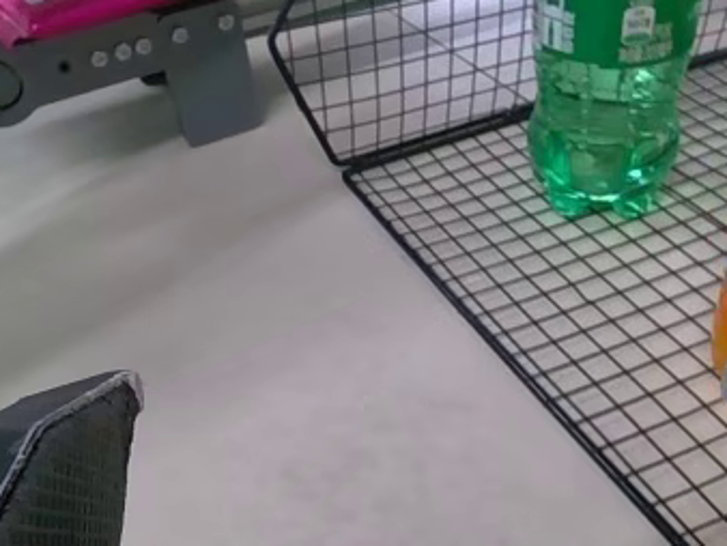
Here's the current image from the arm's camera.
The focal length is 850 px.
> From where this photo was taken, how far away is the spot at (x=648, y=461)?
Around 26.3 centimetres.
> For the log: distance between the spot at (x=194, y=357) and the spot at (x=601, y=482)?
Best guess: 15.8 centimetres.
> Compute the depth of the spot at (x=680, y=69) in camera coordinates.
I'd estimate 36.1 centimetres.
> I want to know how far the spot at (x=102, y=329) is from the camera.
Estimated at 34.8 centimetres.
